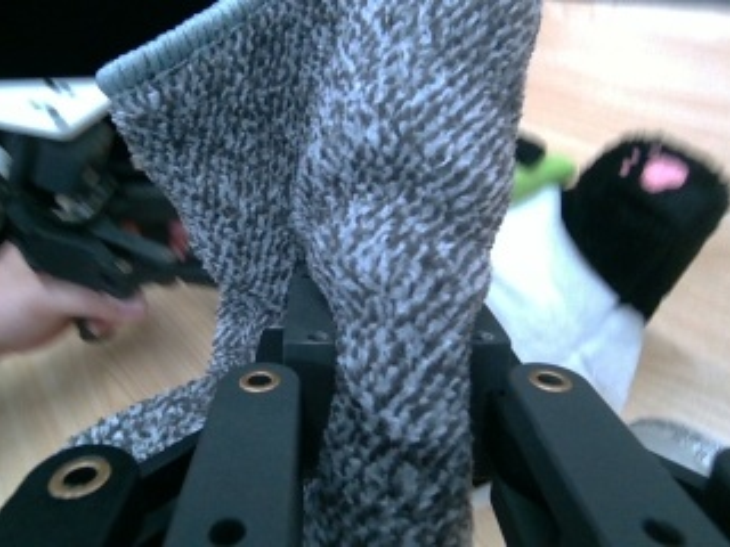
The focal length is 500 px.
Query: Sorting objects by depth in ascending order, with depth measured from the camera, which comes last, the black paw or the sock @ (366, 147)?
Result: The black paw.
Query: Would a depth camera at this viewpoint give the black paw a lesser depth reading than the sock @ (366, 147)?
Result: No.
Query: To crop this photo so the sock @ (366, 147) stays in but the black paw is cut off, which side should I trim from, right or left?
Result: Right.
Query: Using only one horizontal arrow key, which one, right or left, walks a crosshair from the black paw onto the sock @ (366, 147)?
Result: Left.
